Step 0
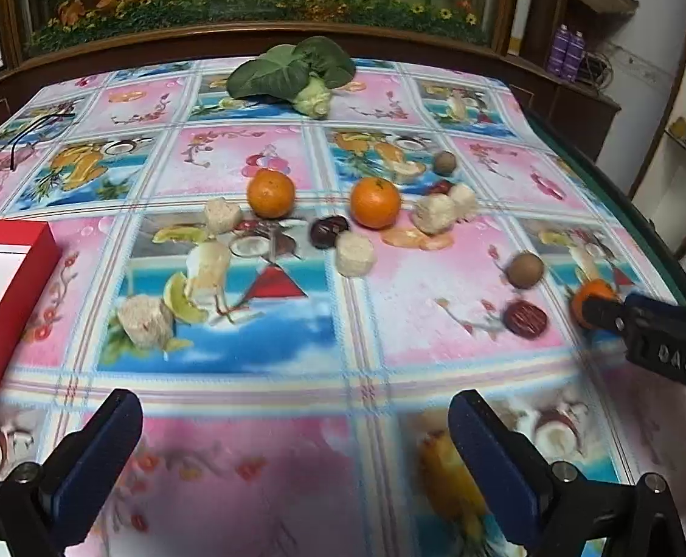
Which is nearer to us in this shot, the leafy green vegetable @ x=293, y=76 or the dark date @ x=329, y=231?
The dark date
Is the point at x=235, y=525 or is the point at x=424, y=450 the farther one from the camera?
The point at x=424, y=450
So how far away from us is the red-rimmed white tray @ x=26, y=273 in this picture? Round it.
Approximately 0.16 m
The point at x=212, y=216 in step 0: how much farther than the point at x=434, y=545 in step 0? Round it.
Approximately 0.10 m
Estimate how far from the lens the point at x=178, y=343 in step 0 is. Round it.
Approximately 0.17 m
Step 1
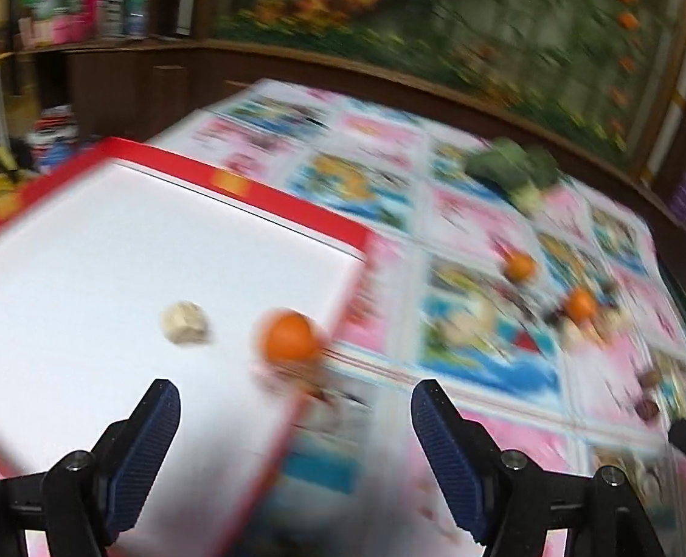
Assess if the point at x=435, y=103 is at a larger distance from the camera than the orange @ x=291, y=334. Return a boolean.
True
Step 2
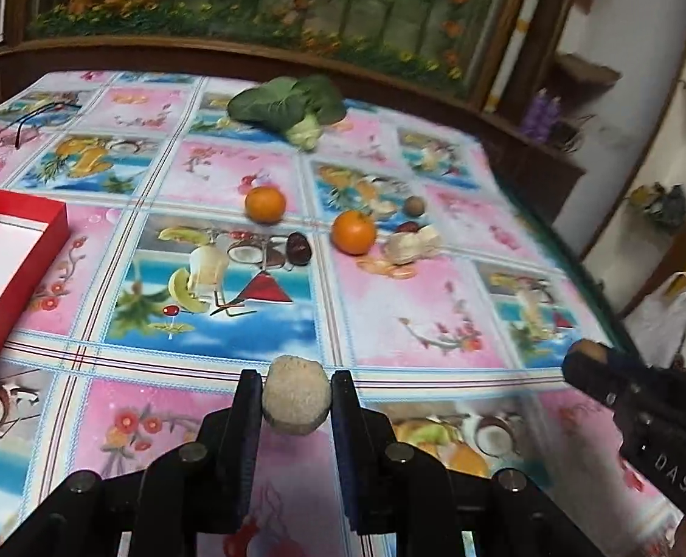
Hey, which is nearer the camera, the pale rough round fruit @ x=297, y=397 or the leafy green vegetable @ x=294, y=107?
The pale rough round fruit
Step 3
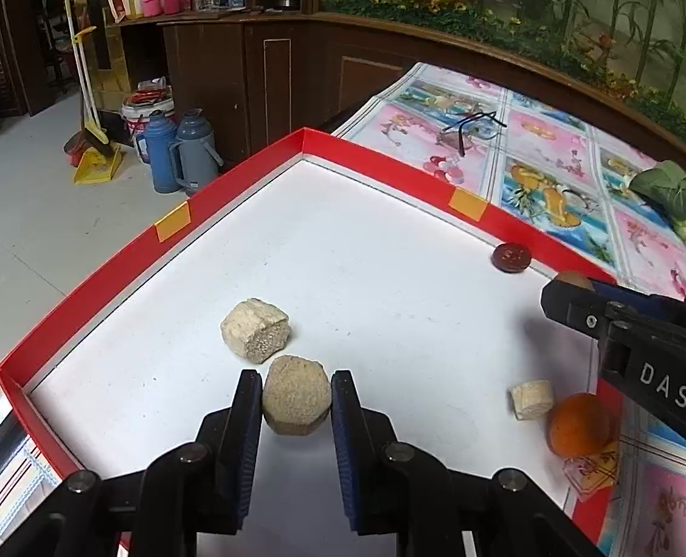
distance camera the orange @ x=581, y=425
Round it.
Approximately 0.14 m
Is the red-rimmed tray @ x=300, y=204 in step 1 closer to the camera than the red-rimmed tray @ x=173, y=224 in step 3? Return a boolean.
False
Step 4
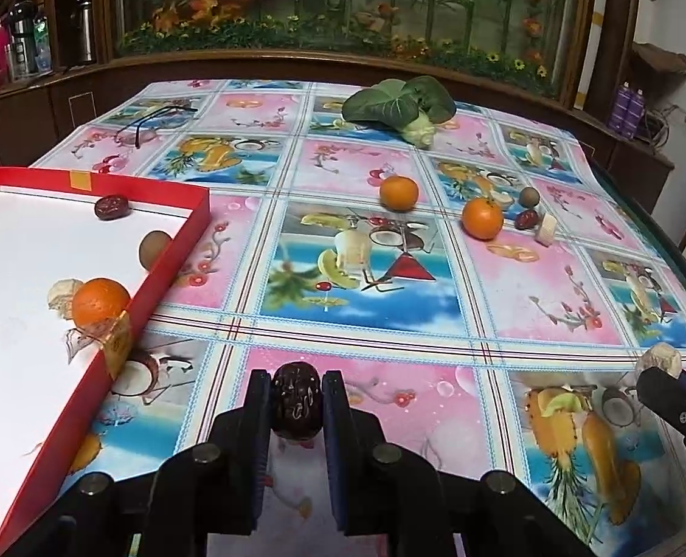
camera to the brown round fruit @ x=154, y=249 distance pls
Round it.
Approximately 0.20 m
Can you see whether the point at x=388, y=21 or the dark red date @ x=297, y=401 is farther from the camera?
The point at x=388, y=21
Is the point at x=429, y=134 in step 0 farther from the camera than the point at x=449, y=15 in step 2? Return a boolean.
False
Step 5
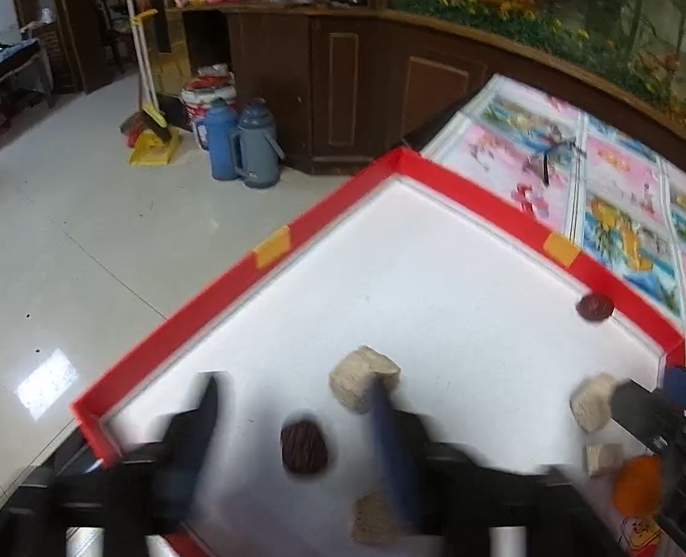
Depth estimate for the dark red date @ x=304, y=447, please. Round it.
Approximately 0.14 m
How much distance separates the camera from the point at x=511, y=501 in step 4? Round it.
Approximately 0.06 m
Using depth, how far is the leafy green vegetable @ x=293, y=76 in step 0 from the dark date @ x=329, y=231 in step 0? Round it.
Approximately 0.23 m
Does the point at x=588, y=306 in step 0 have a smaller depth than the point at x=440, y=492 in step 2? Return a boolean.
False
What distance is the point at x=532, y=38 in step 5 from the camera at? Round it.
Approximately 0.93 m
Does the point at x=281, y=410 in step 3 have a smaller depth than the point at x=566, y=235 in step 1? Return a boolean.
True
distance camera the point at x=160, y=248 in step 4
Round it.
Approximately 0.20 m
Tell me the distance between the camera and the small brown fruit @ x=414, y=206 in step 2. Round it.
Approximately 0.37 m
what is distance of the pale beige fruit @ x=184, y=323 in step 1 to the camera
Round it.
Approximately 0.19 m
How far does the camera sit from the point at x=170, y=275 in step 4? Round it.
Approximately 0.21 m
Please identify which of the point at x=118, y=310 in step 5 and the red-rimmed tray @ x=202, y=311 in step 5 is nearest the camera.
The red-rimmed tray @ x=202, y=311 in step 5
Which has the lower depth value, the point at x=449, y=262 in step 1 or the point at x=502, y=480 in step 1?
The point at x=502, y=480 in step 1
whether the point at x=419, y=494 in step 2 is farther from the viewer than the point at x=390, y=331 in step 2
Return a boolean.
False
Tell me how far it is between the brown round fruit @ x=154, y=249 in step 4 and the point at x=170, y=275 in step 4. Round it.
Approximately 0.02 m
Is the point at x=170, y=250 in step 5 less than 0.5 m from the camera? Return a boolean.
False
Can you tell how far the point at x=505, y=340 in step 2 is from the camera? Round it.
Approximately 0.28 m
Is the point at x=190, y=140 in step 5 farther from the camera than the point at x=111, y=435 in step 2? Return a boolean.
True
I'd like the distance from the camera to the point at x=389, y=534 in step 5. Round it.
Approximately 0.12 m
